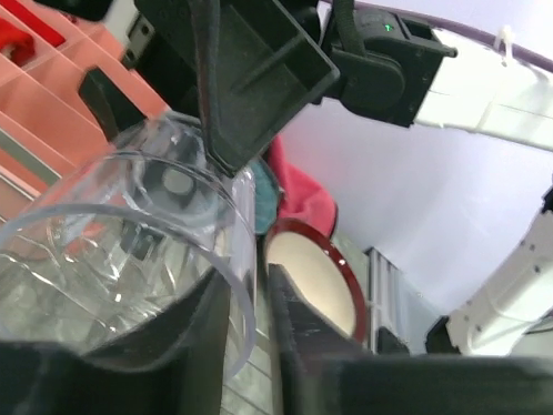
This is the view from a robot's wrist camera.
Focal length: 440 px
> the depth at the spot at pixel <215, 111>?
~16.4 centimetres
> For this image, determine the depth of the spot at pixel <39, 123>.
~41.1 centimetres
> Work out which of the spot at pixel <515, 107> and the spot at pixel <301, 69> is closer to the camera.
The spot at pixel <301, 69>
